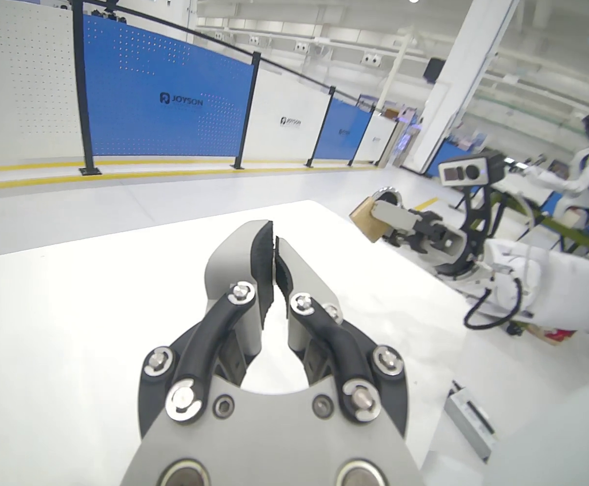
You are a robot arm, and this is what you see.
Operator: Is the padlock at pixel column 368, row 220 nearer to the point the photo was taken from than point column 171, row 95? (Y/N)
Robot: Y
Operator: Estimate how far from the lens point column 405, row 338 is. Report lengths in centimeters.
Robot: 45.3
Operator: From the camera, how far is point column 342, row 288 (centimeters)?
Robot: 51.5
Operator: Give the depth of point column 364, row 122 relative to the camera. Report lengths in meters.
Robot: 4.132
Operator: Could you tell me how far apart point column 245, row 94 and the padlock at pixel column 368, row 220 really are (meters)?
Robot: 2.527
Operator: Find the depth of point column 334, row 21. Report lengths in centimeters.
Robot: 515.6
